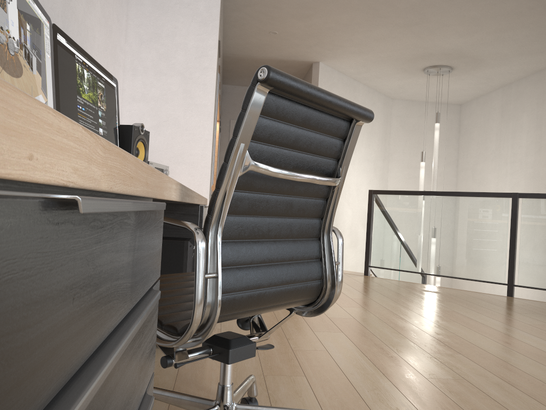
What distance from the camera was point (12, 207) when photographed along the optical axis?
213mm

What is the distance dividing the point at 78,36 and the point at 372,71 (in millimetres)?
5076

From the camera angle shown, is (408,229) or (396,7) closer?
(396,7)

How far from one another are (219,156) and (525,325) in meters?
5.40

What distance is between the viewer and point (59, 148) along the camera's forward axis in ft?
0.88

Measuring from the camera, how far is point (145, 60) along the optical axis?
311 cm

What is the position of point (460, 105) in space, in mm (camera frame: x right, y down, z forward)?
(3246, -1717, 8165)

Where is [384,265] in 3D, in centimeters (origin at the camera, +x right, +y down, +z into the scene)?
(127, 68, 539)

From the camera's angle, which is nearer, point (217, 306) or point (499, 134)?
point (217, 306)

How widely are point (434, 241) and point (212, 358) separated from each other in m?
4.24

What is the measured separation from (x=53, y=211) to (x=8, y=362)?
0.27 feet

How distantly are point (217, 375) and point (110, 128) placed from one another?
1180mm

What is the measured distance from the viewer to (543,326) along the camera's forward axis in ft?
10.8

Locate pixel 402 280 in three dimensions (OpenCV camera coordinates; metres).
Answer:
(1.73, 1.00, 6.31)

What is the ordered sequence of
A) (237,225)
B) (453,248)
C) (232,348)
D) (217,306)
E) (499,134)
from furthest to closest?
(499,134)
(453,248)
(232,348)
(237,225)
(217,306)

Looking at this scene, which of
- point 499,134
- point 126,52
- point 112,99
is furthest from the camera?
point 499,134

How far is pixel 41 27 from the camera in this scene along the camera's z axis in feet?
4.72

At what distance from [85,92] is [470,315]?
120 inches

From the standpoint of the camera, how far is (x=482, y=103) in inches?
294

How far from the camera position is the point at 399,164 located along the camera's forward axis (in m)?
8.05

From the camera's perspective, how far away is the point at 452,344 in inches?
106

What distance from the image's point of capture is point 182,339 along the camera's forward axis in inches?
38.2

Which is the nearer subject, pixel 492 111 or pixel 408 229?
pixel 408 229
